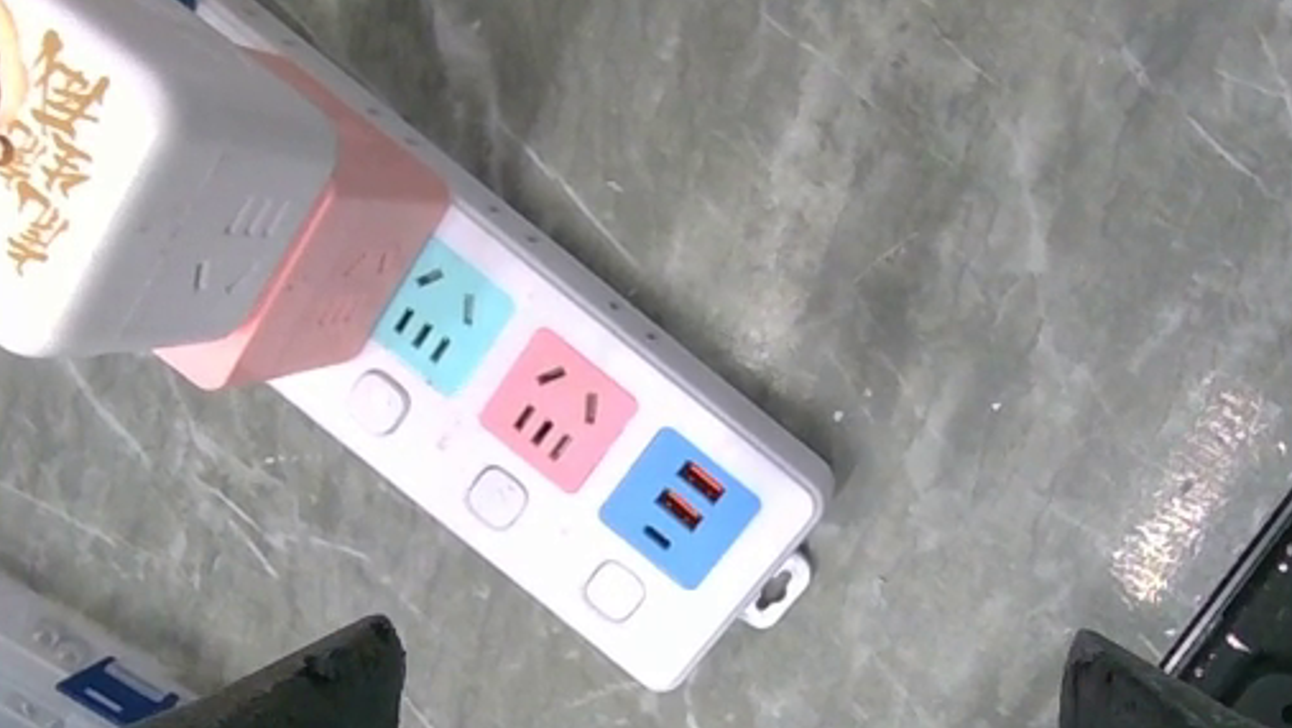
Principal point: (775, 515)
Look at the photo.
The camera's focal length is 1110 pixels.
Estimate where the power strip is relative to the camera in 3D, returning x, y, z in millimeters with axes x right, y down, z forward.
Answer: [-69, -31, 299]
